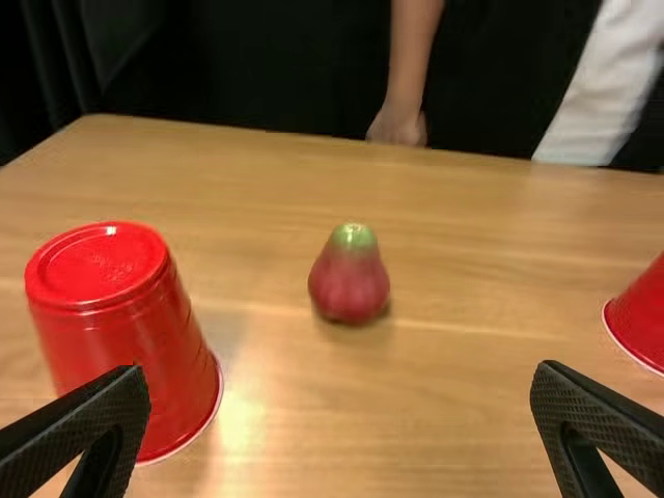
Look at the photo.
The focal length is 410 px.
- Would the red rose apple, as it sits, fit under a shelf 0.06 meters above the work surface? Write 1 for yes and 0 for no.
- 0
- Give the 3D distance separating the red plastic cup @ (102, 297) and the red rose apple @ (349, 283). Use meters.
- 0.161 meters
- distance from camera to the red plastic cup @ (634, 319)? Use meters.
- 0.325 meters
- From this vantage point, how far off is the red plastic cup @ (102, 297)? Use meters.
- 0.175 meters
